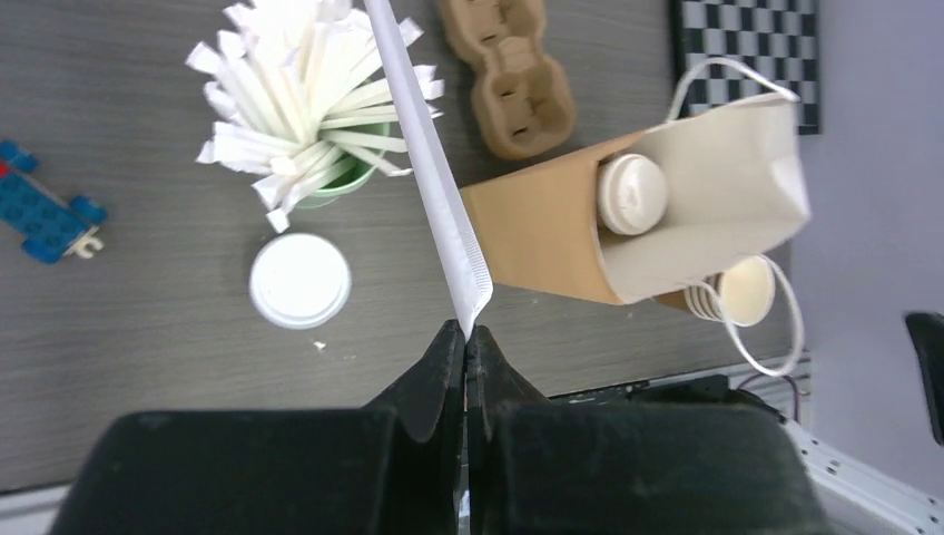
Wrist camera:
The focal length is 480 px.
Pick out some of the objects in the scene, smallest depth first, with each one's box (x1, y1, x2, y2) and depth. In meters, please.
- stacked paper cup: [187, 0, 411, 232]; 0.340 m
- green cup: [296, 123, 391, 210]; 0.388 m
- blue toy brick vehicle: [0, 140, 108, 264]; 0.394 m
- white plastic lid: [249, 233, 352, 330]; 0.464 m
- cardboard cup carrier: [462, 58, 810, 304]; 0.465 m
- white plastic lid: [598, 154, 668, 235]; 0.521 m
- cardboard cup carrier: [439, 0, 577, 159]; 0.567 m
- black checkered board: [671, 0, 820, 135]; 0.752 m

